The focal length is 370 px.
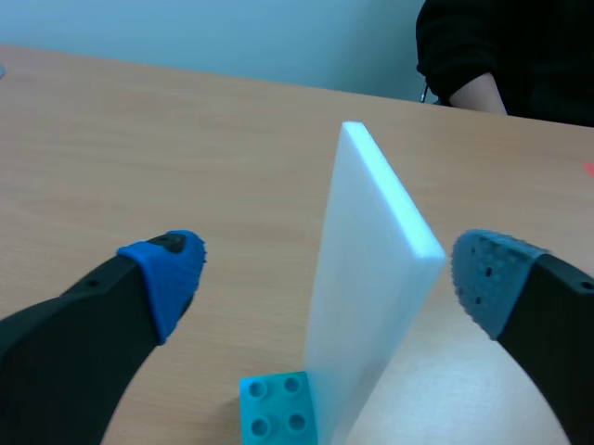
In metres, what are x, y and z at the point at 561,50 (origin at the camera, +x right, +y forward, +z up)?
(0.404, 0.557, 0.278)

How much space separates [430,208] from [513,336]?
0.737ft

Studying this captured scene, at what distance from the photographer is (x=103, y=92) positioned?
0.398 metres

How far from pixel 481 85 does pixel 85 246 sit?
23.43 inches

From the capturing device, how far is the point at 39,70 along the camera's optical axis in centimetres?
41.9

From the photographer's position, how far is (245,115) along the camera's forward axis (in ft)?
1.278

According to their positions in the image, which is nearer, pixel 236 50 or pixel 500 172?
pixel 500 172

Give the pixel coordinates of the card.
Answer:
[371,277]

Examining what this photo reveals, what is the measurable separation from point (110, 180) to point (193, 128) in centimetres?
10.3

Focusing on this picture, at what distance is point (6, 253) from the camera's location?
23.3 cm

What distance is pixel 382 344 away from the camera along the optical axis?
0.285 feet

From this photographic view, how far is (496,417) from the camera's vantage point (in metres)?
0.189

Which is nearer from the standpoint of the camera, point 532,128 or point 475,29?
point 532,128

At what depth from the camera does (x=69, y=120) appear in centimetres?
35.1

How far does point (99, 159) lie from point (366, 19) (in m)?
0.639

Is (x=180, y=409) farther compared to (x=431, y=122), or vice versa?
(x=431, y=122)

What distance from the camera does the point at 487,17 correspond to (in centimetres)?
54.5

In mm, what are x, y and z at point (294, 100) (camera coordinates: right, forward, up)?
(-7, 427, 152)
